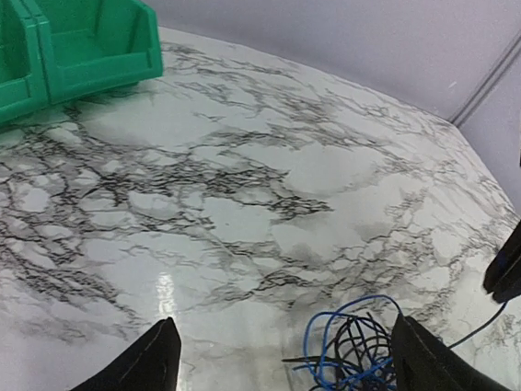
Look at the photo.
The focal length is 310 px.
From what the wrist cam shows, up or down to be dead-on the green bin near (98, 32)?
up

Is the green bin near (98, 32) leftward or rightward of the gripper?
left

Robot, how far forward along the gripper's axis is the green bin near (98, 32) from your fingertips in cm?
29.0 centimeters

